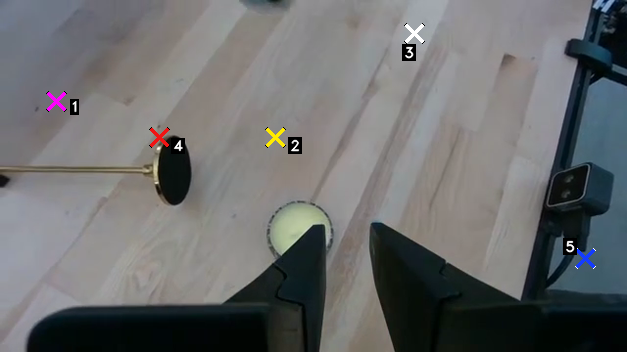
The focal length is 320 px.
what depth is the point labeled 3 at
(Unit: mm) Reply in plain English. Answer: The picture puts the point labeled 3 at a depth of 421 mm.
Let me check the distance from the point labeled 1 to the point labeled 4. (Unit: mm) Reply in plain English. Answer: A straight line from the point labeled 1 to the point labeled 4 would be 129 mm long.
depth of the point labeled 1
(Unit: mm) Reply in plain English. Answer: The scene depth at the point labeled 1 is 359 mm.
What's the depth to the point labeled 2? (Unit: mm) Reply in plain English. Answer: Along the camera's viewing axis, the point labeled 2 is 359 mm out.
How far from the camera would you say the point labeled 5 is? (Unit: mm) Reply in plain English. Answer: From the viewpoint of this photo, the point labeled 5 is 329 mm away.
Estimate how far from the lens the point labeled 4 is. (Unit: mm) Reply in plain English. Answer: From the look of it, the point labeled 4 is 351 mm from the camera.
